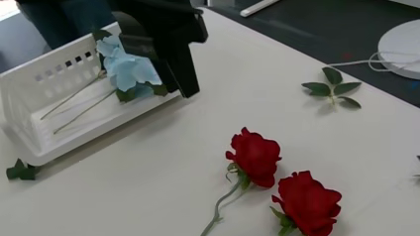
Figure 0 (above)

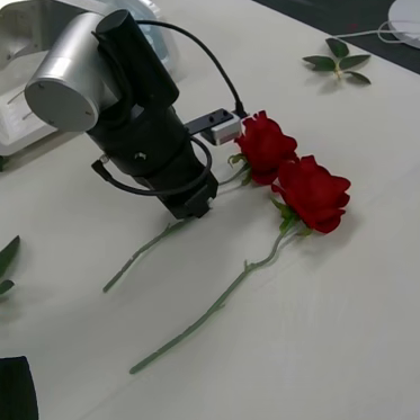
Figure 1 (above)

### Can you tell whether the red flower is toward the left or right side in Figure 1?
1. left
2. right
2

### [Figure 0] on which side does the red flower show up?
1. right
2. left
1

